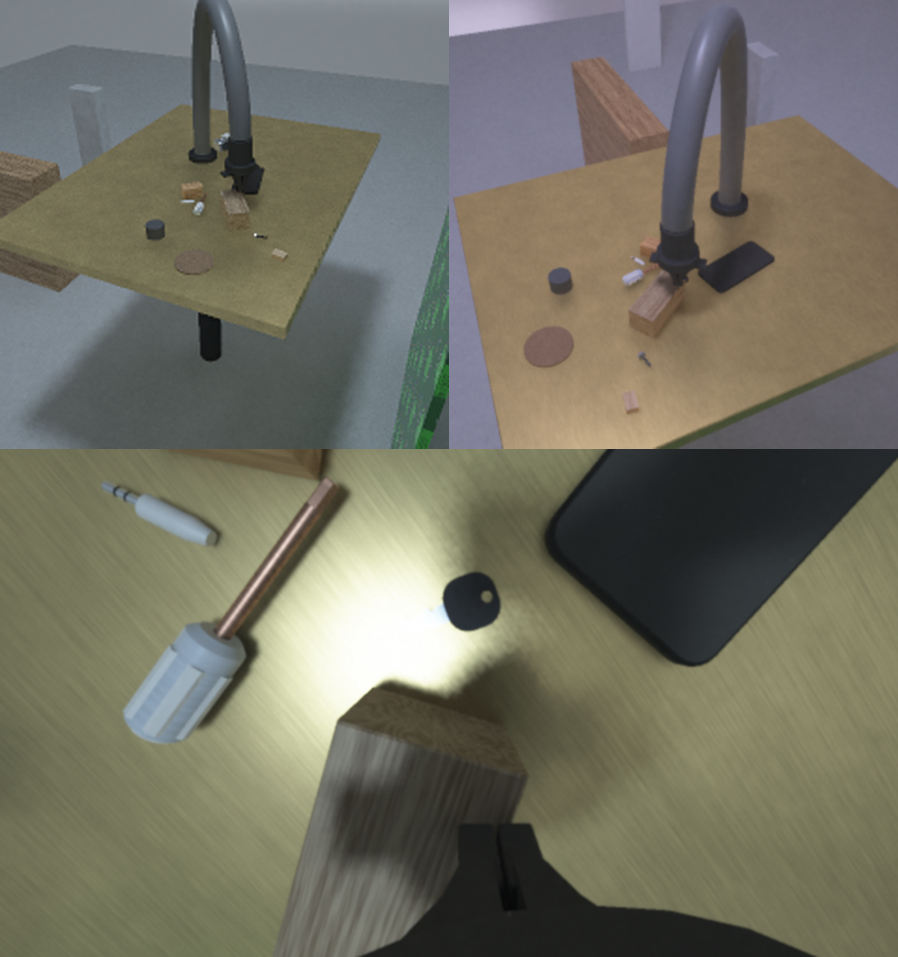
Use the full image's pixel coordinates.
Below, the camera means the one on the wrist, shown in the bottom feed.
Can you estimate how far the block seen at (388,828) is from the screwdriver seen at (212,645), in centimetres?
Just about 8.0 centimetres.

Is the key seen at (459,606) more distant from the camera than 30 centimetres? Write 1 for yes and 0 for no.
0

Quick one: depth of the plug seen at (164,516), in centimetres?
Its depth is about 12.7 centimetres.

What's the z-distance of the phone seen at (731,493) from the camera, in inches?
Approximately 4.9 inches.

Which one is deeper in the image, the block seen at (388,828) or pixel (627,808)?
Farther: pixel (627,808)

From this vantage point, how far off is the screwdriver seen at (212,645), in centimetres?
The camera is 12.6 centimetres from the screwdriver seen at (212,645).

